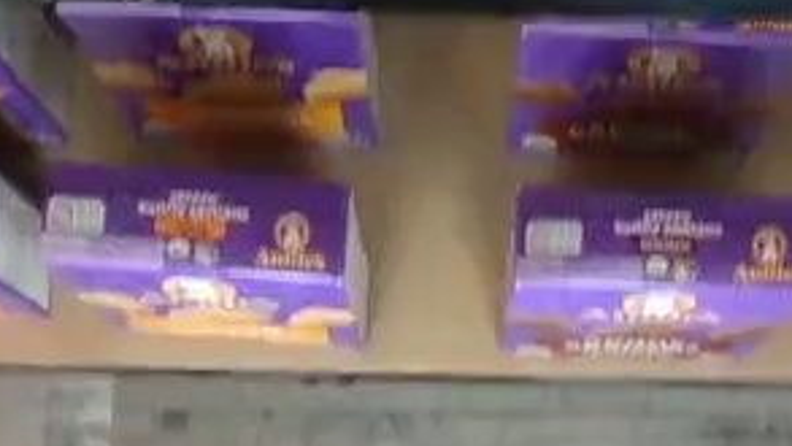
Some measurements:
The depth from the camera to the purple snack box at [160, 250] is 29 in.
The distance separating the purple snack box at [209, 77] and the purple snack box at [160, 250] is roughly 5 in.
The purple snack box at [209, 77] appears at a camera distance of 33 in.
